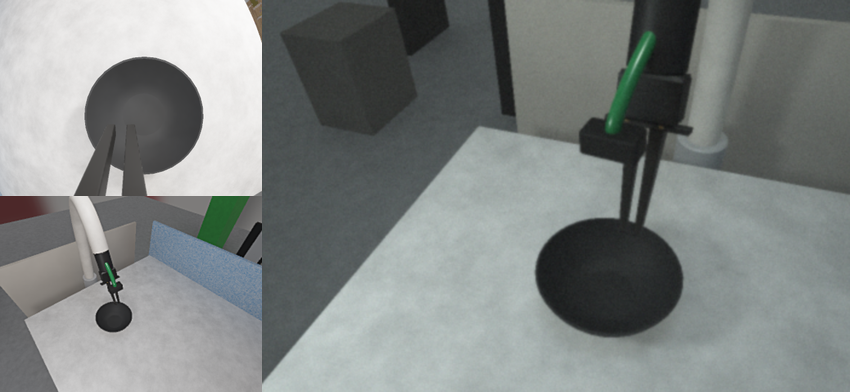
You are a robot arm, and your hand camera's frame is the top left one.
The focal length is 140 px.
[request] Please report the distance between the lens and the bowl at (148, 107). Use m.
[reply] Maybe 0.250 m.
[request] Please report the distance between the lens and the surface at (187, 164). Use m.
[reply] Maybe 0.247 m.
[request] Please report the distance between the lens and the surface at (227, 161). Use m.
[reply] Maybe 0.240 m.
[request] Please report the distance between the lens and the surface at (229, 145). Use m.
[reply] Maybe 0.240 m.
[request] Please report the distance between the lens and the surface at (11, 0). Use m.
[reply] Maybe 0.291 m.
